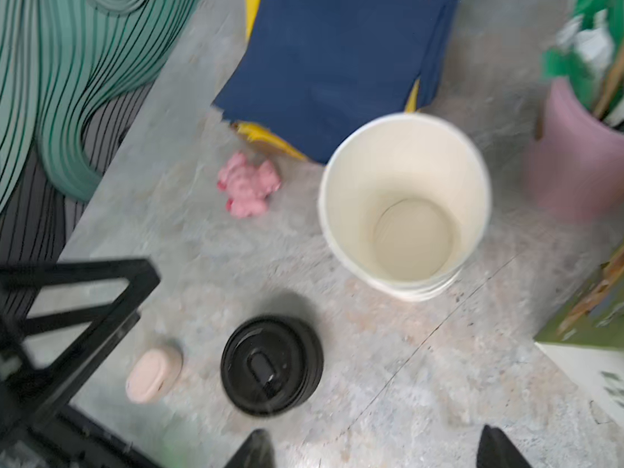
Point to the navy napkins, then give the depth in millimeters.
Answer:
(345, 36), 429 millimeters

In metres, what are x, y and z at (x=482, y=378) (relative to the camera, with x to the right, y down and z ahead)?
(0.166, 0.131, 0.344)

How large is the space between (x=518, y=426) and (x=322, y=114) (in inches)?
13.83

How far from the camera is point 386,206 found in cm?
27.5

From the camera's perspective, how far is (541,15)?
0.41m

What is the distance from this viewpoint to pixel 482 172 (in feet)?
0.58

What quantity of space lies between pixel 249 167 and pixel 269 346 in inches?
7.48

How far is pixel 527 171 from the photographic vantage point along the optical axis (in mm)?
353

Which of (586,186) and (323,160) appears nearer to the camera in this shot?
(586,186)

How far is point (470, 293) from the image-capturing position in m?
0.37

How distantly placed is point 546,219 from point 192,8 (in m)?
0.61

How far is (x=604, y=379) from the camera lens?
225mm

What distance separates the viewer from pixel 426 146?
213mm

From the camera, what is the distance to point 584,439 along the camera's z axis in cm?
30.4

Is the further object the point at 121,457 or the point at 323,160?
the point at 121,457

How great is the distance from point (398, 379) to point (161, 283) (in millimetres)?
299

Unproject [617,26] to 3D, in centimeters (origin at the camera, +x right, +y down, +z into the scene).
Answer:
(19.0, -12.1, 20.7)
